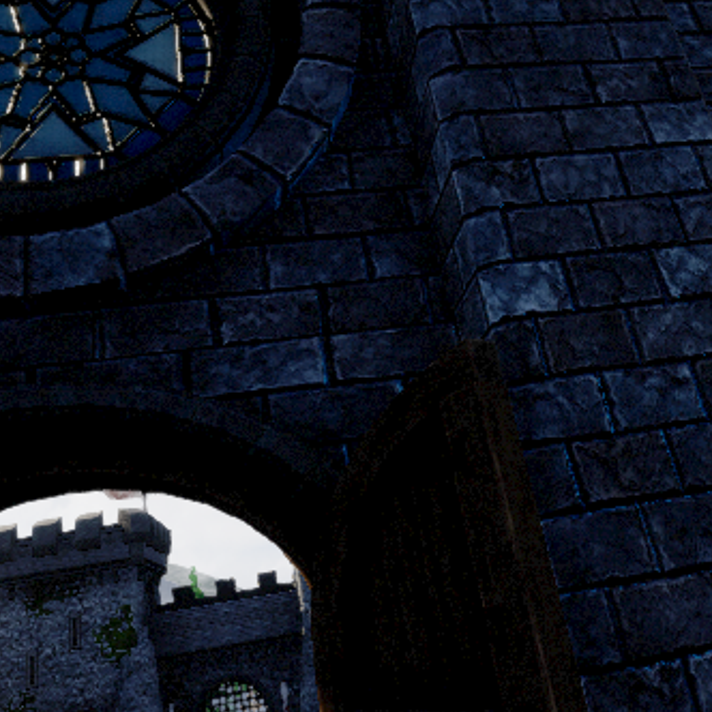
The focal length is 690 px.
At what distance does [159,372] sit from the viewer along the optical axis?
224 cm

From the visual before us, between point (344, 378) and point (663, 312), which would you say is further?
point (344, 378)

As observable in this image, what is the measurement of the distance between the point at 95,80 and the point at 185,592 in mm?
51151

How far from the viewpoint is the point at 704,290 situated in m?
2.10

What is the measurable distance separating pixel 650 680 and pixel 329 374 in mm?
1240

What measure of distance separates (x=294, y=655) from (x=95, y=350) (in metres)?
47.4

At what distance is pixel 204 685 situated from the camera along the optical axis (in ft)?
145

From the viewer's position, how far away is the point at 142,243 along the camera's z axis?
7.40 ft

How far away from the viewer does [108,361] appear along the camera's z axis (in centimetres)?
223

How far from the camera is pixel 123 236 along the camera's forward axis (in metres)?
2.26

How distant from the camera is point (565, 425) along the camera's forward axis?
1898 millimetres

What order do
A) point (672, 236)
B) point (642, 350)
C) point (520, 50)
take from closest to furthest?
1. point (642, 350)
2. point (672, 236)
3. point (520, 50)

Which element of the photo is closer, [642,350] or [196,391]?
[642,350]

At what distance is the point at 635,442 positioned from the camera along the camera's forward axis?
74.9 inches

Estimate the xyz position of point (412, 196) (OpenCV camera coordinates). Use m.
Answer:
(0.22, -0.61, 2.57)

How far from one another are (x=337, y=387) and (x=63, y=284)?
934mm

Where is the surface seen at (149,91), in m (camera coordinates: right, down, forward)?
(-0.88, -1.13, 2.88)

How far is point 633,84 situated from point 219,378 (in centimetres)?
176

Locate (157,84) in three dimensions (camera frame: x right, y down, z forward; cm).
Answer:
(-84, -116, 290)

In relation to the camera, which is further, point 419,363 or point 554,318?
point 419,363

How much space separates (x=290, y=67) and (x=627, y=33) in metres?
1.37

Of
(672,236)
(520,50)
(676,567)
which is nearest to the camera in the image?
(676,567)

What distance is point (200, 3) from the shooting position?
313cm
